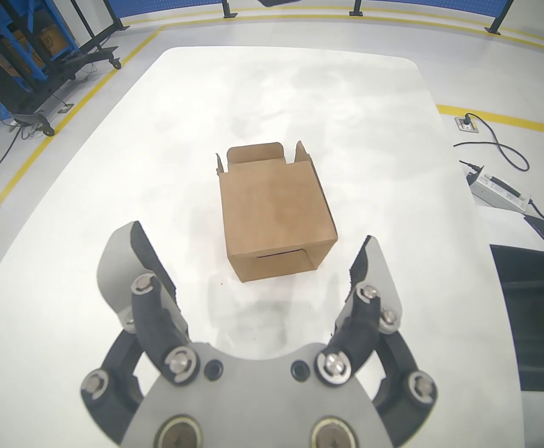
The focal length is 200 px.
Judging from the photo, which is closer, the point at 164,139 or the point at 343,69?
the point at 164,139

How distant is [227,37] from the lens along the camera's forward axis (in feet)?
6.347

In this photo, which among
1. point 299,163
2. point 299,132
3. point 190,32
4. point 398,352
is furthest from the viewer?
point 190,32

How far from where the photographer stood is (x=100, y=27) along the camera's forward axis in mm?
2232

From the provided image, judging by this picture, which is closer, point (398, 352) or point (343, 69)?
point (398, 352)

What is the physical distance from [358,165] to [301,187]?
0.165 meters

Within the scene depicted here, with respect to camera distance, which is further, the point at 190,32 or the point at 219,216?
the point at 190,32

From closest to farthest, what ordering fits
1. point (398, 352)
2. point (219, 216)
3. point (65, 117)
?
point (398, 352) < point (219, 216) < point (65, 117)

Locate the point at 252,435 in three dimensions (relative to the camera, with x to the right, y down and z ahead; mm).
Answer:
(-2, 50, 45)

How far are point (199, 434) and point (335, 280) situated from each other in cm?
18.6

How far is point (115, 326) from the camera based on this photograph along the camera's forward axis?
0.195 m

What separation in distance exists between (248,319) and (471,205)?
0.307 metres

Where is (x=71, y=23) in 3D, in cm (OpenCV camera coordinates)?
(-206.2, -223.9, 188.7)

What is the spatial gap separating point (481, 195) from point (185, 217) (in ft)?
4.306

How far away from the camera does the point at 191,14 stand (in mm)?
2290

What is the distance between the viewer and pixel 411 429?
5.1 cm

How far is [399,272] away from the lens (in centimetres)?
20.7

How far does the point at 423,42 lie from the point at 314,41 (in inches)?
38.75

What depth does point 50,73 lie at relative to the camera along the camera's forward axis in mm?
1604

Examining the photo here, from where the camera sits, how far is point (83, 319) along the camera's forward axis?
19.9cm

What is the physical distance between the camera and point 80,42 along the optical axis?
6.699 feet

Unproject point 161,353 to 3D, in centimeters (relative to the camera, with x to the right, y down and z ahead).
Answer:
(-3.0, 3.9, 6.1)

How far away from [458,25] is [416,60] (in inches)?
48.52
